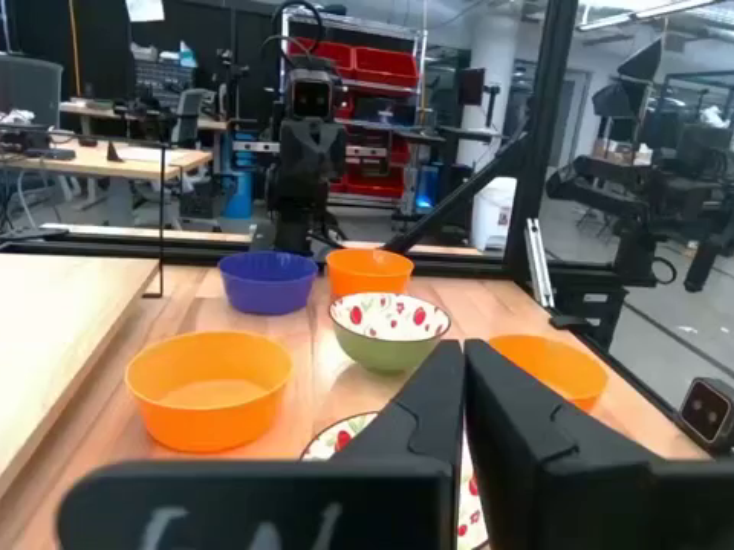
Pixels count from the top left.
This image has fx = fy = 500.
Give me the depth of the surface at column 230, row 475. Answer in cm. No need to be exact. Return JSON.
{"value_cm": 4}
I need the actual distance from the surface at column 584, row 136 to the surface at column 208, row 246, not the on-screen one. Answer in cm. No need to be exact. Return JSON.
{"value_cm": 322}
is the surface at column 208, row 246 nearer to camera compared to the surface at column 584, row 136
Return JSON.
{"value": true}
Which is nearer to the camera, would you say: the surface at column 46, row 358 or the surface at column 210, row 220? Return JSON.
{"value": "surface at column 46, row 358"}
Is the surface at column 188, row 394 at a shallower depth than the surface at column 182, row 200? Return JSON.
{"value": true}
